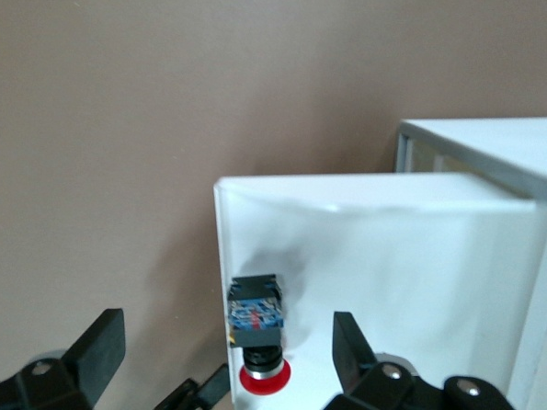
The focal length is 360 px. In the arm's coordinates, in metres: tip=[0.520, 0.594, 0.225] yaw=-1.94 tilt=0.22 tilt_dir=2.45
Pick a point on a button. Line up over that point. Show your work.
Button: pixel (257, 329)
Going straight down, the gripper lands at: (245, 245)
Gap right in the picture ≈ 0.009 m
Gap up in the picture ≈ -0.044 m
Picture right, in the arm's axes = (cos(yaw), sin(yaw)) = (cos(-1.94), sin(-1.94)) = (-0.361, -0.933)
Picture up, in the arm's axes = (-sin(yaw), cos(yaw)) = (0.933, -0.361)
Move = gap right × picture right + gap up × picture up = 0.009 × (-0.361, -0.933) + (-0.044) × (0.933, -0.361) = (-0.044, 0.007) m
Goal = tip + move = (0.520, 0.594) + (-0.044, 0.007) = (0.476, 0.601) m
Distance to move = √((-0.044)² + 0.007²) = 0.045 m
Lined up before the move (within 0.02 m)? 0.045 ≥ 0.02, so no
